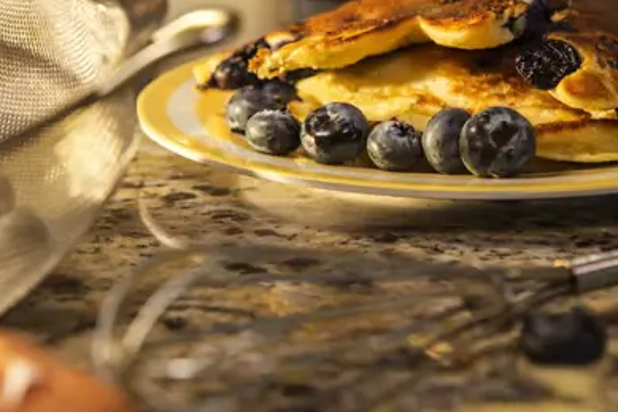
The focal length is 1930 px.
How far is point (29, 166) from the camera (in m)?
0.360
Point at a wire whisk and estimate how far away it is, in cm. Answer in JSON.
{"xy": [332, 328], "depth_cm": 37.2}
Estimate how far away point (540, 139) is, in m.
0.436
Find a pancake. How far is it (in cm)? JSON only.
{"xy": [504, 86], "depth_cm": 45.2}
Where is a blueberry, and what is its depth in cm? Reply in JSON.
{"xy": [563, 338], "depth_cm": 36.0}
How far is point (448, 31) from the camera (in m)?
0.451
